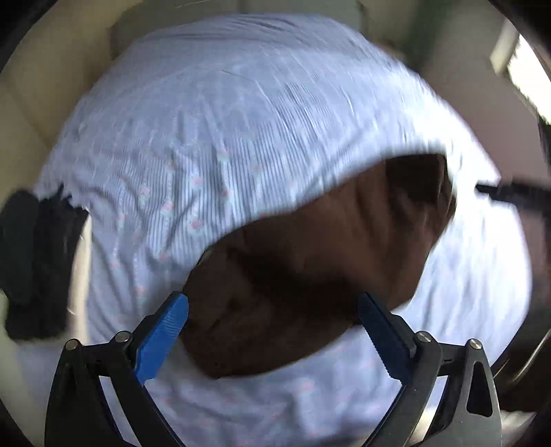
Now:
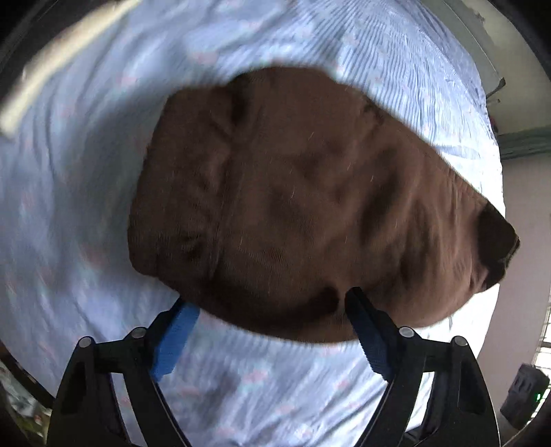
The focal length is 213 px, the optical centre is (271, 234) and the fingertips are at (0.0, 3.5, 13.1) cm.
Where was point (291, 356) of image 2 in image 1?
[315, 367]
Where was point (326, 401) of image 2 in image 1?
[369, 381]
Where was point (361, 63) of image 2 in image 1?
[240, 167]
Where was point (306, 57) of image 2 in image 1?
[208, 205]
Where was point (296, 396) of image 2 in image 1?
[341, 387]
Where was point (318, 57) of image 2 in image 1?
[214, 197]
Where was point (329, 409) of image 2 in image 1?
[379, 384]
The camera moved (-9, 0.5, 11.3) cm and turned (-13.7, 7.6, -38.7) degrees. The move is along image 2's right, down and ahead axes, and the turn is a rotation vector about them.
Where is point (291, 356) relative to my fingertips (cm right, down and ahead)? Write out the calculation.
In image 1: (315, 367)
Lens distortion: too large to triangulate
Estimated depth ≈ 14.6 cm
Right of the camera ≈ 1.5 cm
Down from the camera ≈ 9.6 cm
From the fingertips = (right, down, depth) - fingertips = (1.5, 9.6, 14.6) - (0.0, 3.5, 13.1) = (1.5, 6.1, 1.5) cm
Between the fingers? no
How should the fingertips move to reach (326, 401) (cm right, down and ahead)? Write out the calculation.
In image 1: (369, 381)
Lens distortion: too large to triangulate
Estimated depth ≈ 16.4 cm
Right of the camera ≈ 5.7 cm
Down from the camera ≈ 17.2 cm
From the fingertips = (right, down, depth) - fingertips = (5.7, 17.2, 16.4) - (0.0, 3.5, 13.1) = (5.7, 13.7, 3.3) cm
Between the fingers? no
